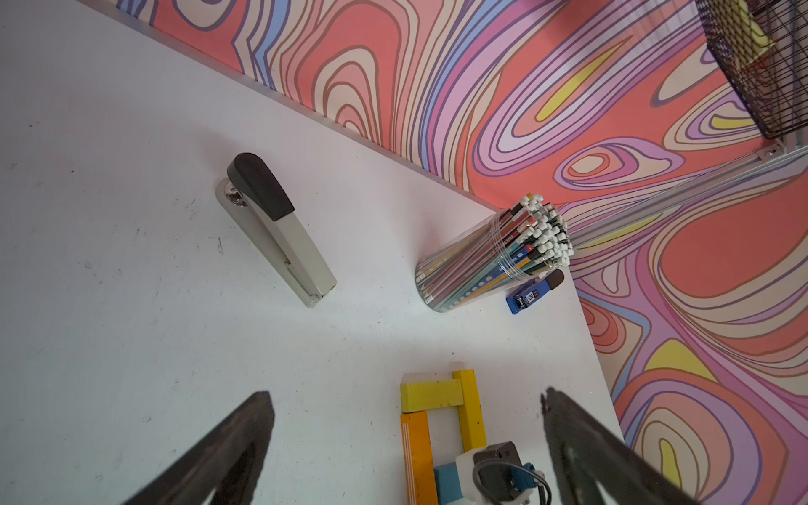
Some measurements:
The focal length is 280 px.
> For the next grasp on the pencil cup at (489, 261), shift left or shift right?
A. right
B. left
A.
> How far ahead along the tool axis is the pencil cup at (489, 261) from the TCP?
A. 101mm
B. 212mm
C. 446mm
B.
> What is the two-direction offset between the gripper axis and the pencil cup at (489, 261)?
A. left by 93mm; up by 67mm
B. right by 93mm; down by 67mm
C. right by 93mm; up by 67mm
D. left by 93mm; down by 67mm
B.
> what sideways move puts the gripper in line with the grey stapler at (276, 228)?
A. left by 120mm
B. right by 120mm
A.
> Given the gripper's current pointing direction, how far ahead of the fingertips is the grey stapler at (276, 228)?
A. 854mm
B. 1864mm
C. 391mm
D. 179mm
D.
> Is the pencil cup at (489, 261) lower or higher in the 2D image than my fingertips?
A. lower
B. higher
B.
